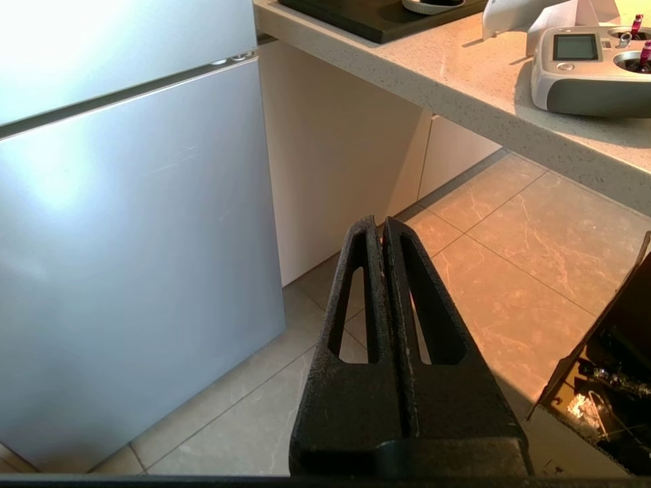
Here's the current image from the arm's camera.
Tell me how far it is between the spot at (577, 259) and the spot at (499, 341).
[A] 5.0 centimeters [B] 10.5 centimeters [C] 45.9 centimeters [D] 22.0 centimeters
[C] 45.9 centimeters
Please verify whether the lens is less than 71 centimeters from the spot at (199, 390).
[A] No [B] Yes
[A] No
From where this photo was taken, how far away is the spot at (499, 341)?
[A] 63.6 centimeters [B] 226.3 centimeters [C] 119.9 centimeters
[C] 119.9 centimeters
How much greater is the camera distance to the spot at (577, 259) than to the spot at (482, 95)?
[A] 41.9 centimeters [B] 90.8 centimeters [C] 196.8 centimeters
[B] 90.8 centimeters
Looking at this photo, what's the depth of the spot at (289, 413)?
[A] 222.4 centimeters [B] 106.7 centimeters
[B] 106.7 centimeters
